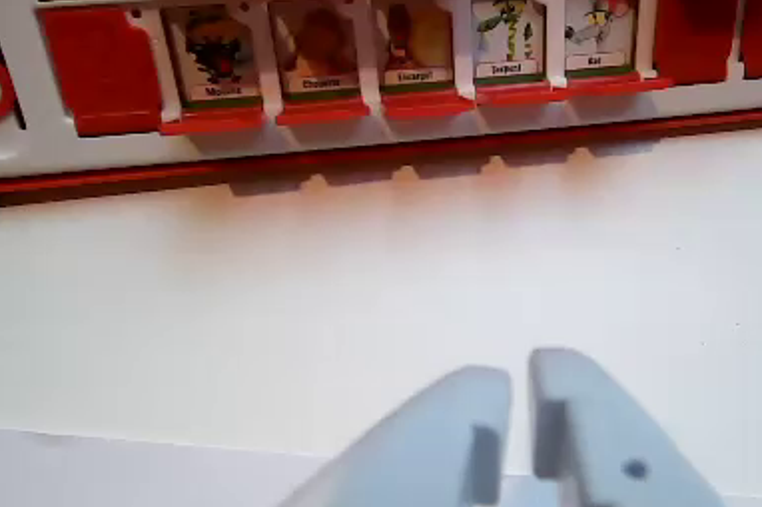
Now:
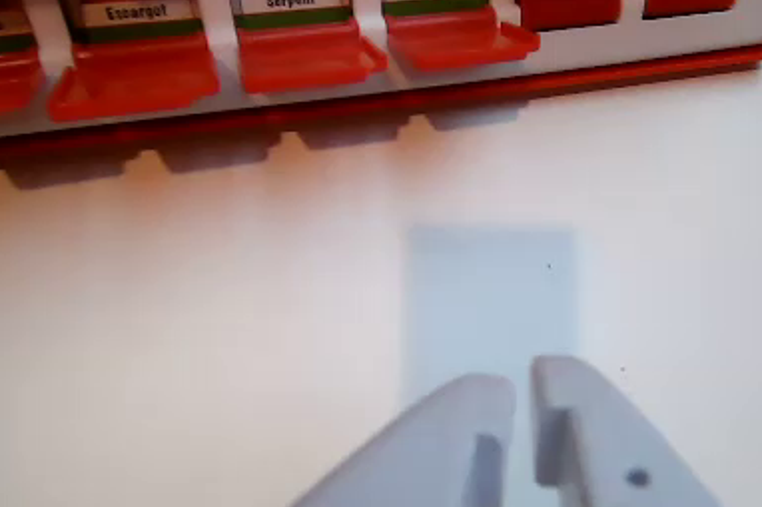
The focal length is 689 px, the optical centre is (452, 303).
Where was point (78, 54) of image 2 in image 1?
[383, 98]
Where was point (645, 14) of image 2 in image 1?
[745, 76]
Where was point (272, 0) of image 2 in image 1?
[495, 69]
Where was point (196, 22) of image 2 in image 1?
[449, 82]
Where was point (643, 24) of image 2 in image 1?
[743, 83]
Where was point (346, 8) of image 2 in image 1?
[540, 74]
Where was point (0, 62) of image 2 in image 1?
[338, 101]
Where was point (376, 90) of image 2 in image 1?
[555, 125]
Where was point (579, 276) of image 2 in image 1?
[701, 256]
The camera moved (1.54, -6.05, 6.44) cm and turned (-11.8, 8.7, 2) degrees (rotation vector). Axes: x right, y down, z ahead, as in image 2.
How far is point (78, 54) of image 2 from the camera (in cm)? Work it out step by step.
In image 1: (383, 98)
Lens distortion: small
With the camera's turn undone = (383, 98) rotated by (11.8, -8.7, -2) degrees = (252, -74)
Shift in x = 252 − 78 = 174 px
Pixels from centre = 252 − 452 = -200 px
Depth = (focal length × move right − pixels from centre × move ahead) / shift = (689 × 1.54 − (-200) × 6.44) / 174 = (1061.06 − (-1288)) / 174 = 2349.06 / 174 = 13.5 cm
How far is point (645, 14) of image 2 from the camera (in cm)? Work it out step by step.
In image 1: (745, 76)
Lens distortion: small
With the camera's turn undone = (745, 76) rotated by (11.8, -8.7, -2) degrees = (638, -87)
Shift in y = -87 − 14 = -101 px
Pixels from centre = -87 − 303 = -390 px
Depth = (focal length × move down − pixels from centre × move ahead) / shift = (689 × (-6.05) − (-390) × 6.44) / (-101) = (-4168.45 − (-2511.6)) / (-101) = -1656.85 / (-101) = 16.4 cm
